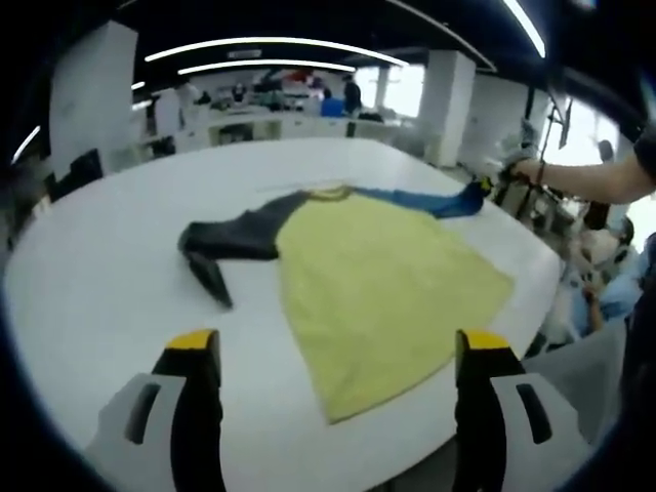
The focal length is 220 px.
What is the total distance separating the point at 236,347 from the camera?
198 millimetres

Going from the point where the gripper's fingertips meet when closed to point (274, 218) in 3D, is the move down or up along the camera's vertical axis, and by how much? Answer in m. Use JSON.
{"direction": "up", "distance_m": 0.097}

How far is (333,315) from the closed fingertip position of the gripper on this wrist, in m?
0.13

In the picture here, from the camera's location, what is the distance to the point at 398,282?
30.1cm

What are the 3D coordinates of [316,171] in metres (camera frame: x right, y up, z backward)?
(-0.060, 0.216, -0.632)

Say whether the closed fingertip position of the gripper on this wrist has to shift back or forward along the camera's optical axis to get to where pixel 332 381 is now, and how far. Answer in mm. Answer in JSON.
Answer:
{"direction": "forward", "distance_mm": 59}

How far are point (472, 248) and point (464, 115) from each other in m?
4.47

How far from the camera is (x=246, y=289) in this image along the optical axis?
0.27 metres

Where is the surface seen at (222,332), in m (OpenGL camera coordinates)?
(-0.128, -0.100, -0.209)

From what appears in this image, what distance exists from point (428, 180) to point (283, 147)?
2.003 feet

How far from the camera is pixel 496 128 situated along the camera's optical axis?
3.06 meters

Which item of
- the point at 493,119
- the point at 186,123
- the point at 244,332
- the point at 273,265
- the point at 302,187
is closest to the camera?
the point at 244,332

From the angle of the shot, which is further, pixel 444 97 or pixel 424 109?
pixel 424 109

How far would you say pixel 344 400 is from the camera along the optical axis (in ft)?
0.55

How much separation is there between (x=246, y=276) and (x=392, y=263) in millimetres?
215

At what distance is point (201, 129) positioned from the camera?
5.363 feet

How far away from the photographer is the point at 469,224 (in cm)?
47.7

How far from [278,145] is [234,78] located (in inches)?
208.71

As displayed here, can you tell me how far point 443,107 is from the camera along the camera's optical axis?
10.513 ft

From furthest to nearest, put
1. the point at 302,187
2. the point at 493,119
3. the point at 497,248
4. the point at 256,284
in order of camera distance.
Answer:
the point at 493,119 → the point at 302,187 → the point at 497,248 → the point at 256,284

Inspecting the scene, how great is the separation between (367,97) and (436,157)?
262.5 cm

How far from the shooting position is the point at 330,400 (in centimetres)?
16.7

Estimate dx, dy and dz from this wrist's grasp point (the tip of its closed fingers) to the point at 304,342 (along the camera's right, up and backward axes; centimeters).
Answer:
(-3.1, -5.6, -9.2)

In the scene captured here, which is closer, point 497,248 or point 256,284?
point 256,284

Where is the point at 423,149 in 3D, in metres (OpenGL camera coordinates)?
(1.183, 1.278, -2.597)

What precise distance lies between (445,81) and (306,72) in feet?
11.27

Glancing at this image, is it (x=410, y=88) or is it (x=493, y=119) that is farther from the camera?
(x=410, y=88)
